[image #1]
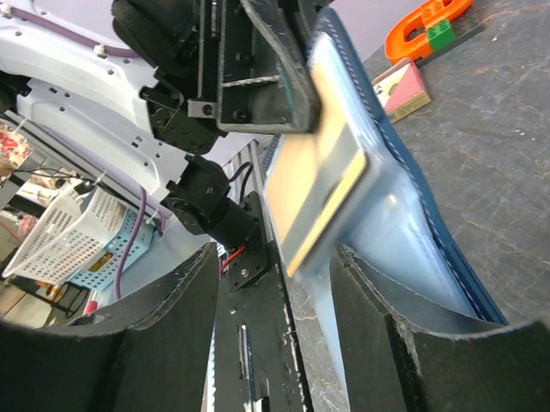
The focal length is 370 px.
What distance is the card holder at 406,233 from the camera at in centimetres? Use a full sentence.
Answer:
Seen from the camera, the card holder at 406,233 lies at a depth of 10.9 cm.
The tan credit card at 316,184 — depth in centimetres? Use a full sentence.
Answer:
Measured from the camera, the tan credit card at 316,184 is 14.0 cm away.
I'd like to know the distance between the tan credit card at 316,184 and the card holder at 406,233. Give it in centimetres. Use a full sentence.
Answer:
The vector from the tan credit card at 316,184 to the card holder at 406,233 has a length of 4.2 cm.
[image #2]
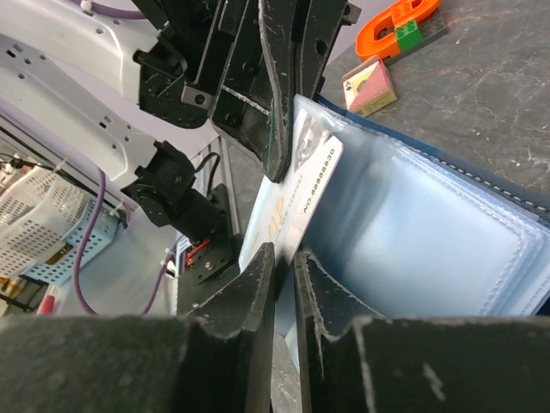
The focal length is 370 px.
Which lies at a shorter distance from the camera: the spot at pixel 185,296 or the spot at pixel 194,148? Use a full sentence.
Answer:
Of the two, the spot at pixel 185,296 and the spot at pixel 194,148, the one nearest the camera is the spot at pixel 185,296.
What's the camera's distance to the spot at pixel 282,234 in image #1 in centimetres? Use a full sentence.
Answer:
The spot at pixel 282,234 in image #1 lies at roughly 17.2 cm from the camera.
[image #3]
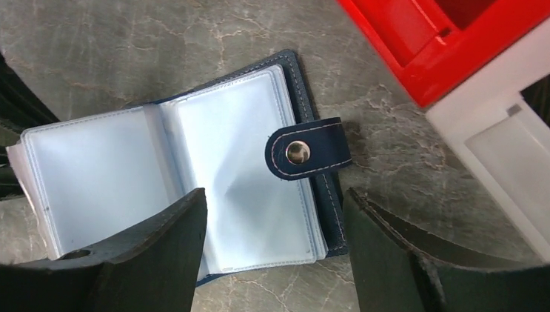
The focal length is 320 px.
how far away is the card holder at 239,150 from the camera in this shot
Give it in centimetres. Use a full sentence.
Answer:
From where the picture was taken, the card holder at 239,150 is about 16.0 cm away.
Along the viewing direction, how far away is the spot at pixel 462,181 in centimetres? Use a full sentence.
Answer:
The z-distance from the camera to the spot at pixel 462,181 is 13.5 cm.
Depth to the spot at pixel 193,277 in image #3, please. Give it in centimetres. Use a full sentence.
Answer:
Along the camera's viewing axis, the spot at pixel 193,277 in image #3 is 12.3 cm out.
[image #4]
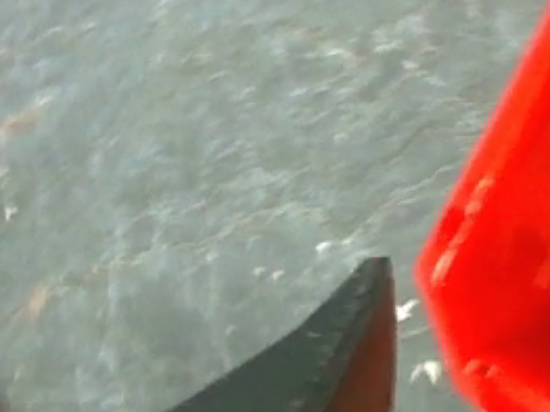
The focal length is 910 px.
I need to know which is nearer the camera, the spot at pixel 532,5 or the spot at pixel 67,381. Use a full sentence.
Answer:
Between the spot at pixel 67,381 and the spot at pixel 532,5, the nearer to the camera turns out to be the spot at pixel 532,5.
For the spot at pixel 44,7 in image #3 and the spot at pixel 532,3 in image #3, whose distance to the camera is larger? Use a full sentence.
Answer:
Of the pair the spot at pixel 44,7 in image #3 and the spot at pixel 532,3 in image #3, the one farther out is the spot at pixel 44,7 in image #3.
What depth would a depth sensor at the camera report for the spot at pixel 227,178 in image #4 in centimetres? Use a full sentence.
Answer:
The spot at pixel 227,178 in image #4 lies at roughly 40.3 cm from the camera.
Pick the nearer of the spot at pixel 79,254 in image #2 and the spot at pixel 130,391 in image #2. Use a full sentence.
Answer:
Of the spot at pixel 79,254 in image #2 and the spot at pixel 130,391 in image #2, the shallower in depth is the spot at pixel 130,391 in image #2.
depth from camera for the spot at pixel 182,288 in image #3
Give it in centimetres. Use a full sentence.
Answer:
In camera coordinates, the spot at pixel 182,288 in image #3 has a depth of 10.9 cm.
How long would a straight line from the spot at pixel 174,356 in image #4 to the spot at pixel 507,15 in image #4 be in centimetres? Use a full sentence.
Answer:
The vector from the spot at pixel 174,356 in image #4 to the spot at pixel 507,15 in image #4 has a length of 20.9 cm.
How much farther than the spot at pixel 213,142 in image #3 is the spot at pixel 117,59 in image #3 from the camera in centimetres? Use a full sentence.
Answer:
Measured from the camera, the spot at pixel 117,59 in image #3 sits behind the spot at pixel 213,142 in image #3 by 4.1 cm.
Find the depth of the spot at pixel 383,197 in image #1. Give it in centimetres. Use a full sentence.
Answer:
The camera is separated from the spot at pixel 383,197 in image #1 by 11.4 cm.
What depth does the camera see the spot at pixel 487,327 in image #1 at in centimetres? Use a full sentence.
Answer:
The distance from the camera to the spot at pixel 487,327 in image #1 comes out to 6.7 cm.
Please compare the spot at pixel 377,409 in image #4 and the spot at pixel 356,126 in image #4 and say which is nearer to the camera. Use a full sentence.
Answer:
Of the spot at pixel 377,409 in image #4 and the spot at pixel 356,126 in image #4, the shallower in depth is the spot at pixel 377,409 in image #4.
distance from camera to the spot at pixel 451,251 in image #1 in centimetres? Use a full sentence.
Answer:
The spot at pixel 451,251 in image #1 sits 10.1 cm from the camera.
